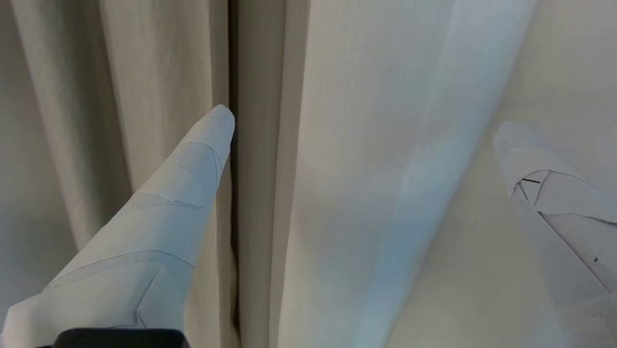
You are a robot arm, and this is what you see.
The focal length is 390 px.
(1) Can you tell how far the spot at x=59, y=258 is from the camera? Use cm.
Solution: Around 65.5 cm.
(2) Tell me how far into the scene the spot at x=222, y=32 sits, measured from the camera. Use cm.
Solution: Looks like 20.6 cm.
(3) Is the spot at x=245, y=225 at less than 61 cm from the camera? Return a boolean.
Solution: true
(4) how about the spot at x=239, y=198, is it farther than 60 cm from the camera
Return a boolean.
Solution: false
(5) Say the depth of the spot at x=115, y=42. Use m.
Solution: Looks like 0.235 m.
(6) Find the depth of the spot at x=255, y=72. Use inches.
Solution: Roughly 8.9 in.
